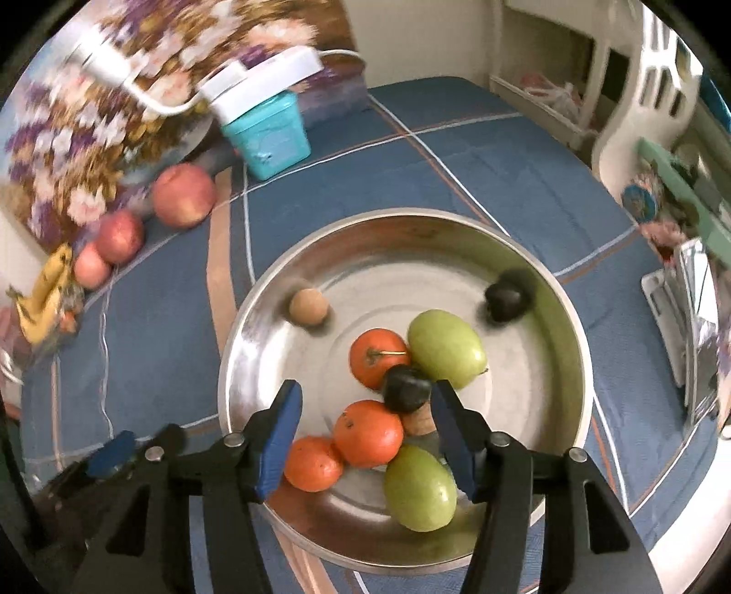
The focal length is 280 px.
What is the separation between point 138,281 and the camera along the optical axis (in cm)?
24.6

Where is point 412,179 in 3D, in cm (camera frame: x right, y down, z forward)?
(4.4, -12.2, 23.2)

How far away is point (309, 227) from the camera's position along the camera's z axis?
8.72 inches

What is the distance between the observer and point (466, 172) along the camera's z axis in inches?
8.99

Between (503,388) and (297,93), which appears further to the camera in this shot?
(297,93)

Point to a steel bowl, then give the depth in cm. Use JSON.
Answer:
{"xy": [543, 292], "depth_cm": 14.9}

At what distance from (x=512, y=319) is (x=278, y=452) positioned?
0.499 feet

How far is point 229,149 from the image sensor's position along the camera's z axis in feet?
0.926

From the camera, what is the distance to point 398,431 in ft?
0.430

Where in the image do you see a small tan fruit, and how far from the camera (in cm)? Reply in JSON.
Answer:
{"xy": [310, 307], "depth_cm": 18.3}

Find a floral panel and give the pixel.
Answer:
(91, 115)

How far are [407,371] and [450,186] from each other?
0.175 m

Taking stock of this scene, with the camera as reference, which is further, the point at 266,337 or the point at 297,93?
the point at 297,93

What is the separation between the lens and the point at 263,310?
0.177 m

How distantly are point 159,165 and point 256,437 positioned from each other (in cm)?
37.0

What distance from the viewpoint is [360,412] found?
13.7 cm

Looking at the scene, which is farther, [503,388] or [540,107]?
[540,107]

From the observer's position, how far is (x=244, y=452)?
0.069 meters

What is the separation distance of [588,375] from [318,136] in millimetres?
351

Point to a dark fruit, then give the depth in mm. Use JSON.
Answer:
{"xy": [406, 388], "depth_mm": 131}

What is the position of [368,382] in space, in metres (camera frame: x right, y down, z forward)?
(0.002, 0.038, 0.152)
